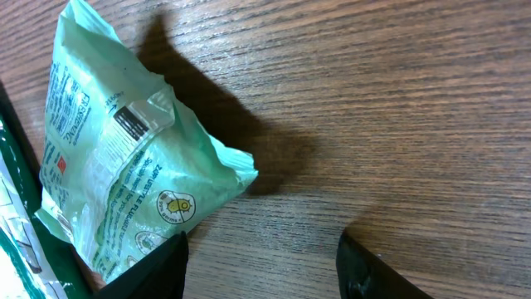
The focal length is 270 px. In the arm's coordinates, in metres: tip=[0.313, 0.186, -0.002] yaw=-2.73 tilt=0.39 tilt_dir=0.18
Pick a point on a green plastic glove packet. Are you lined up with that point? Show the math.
Green plastic glove packet: at (138, 174)
Going straight down, the gripper lands at: (274, 227)
Error right in the image ≈ -0.032 m
Error up in the image ≈ 0.030 m
Image right, in the arm's axes = (cos(yaw), sin(yaw)) = (cos(-2.73), sin(-2.73)) = (-0.916, -0.400)
Image up, in the arm's axes = (-sin(yaw), cos(yaw)) = (0.400, -0.916)
Move = error right × image right + error up × image up = -0.032 × (-0.916, -0.400) + 0.030 × (0.400, -0.916) = (0.041, -0.015) m
New position = tip + move = (0.313, 0.186) + (0.041, -0.015) = (0.354, 0.171) m
Length of the move = √(0.041² + (-0.015)²) = 0.044 m
Lined up (within 0.02 m)? 0.044 ≥ 0.02, so no
